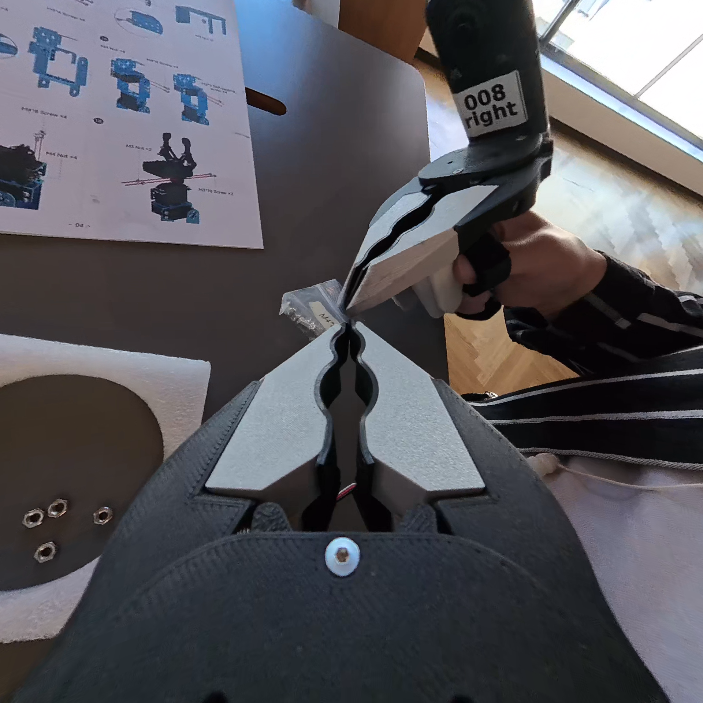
Along the optical axis, the point at <618, 153> lies beyond the point at <620, 604> by 316.4 cm.
A straight line from the point at <454, 409> to the point at <145, 224> would be 21.6 cm long.
Of the point at <298, 212> and the point at <145, 224>, the more remote from the camera is the point at <298, 212>.
From the viewpoint of this photo, the point at <247, 502> is 6.3 cm away.
The point at <702, 179> sits deeper in the scene than the point at <454, 409>, by 330.3 cm.
Measured in 3D, the distance from the point at <298, 212> to the point at <618, 153> is 478.1 cm.
The point at <702, 179> and the point at <247, 502> sit about 561.5 cm from each other.
